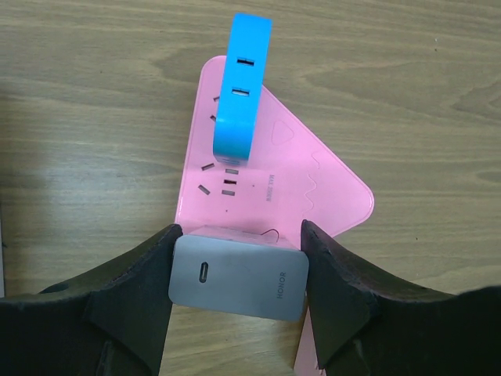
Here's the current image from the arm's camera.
<question>Relative to my fingertips, how far to the side is the upright blue adapter at pixel <244, 86>? Use a full sentence.</question>
<answer>Measured left/right from the fingertips, the upright blue adapter at pixel <244, 86> sits 0.2 cm right.</answer>
<question>Tell the distance of the fingers tips to the smooth grey rectangular plug at pixel <239, 283>. Use a full sentence.</question>
<answer>The smooth grey rectangular plug at pixel <239, 283> is located 3.0 cm from the end effector's fingertips.</answer>
<question>How far must the end effector move forward until its tips are level with the upright blue adapter at pixel <244, 86>? Use a full sentence.</question>
<answer>Ignoring sideways offset, the upright blue adapter at pixel <244, 86> is ahead of the fingertips along the approach axis by 3.1 cm.</answer>
